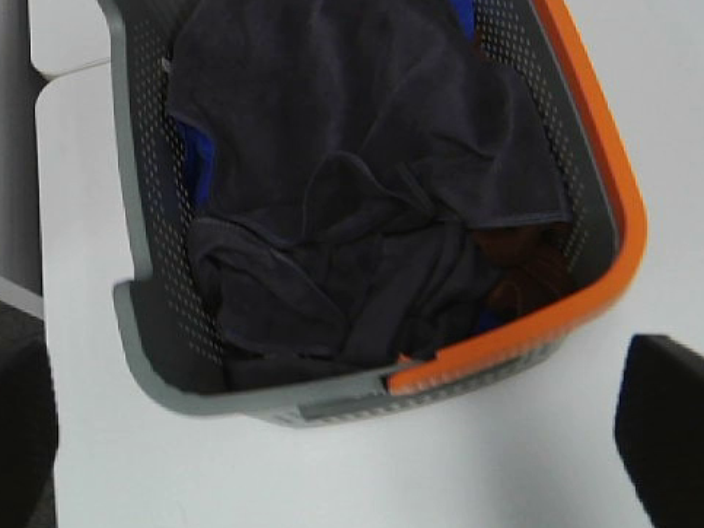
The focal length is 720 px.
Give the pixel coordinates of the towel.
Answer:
(356,146)

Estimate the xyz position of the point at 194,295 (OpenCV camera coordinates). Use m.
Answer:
(-0.101, 0.020, 0.464)

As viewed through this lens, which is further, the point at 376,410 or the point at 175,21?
the point at 175,21

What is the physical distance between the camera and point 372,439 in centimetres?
51.0

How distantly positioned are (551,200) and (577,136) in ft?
0.156

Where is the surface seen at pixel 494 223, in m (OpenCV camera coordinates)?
(0.086, -0.024, 0.437)

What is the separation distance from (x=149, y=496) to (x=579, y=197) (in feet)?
1.162

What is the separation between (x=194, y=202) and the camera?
0.507 metres

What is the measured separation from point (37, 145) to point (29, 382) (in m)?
0.584

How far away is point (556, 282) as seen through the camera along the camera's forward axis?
1.517 ft

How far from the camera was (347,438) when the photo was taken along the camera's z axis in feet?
1.683

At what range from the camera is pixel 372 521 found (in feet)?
1.622

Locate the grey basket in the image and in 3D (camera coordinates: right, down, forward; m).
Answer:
[143, 365], at (-0.100, 0.048, 0.348)

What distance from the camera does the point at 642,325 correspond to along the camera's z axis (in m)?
0.510

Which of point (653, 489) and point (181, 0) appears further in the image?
point (181, 0)

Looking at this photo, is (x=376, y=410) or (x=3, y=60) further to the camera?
(x=3, y=60)

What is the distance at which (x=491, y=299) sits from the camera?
45.8cm

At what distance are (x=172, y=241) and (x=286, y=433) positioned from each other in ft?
0.536

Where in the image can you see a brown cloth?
(529, 264)

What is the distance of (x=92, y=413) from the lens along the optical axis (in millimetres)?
546
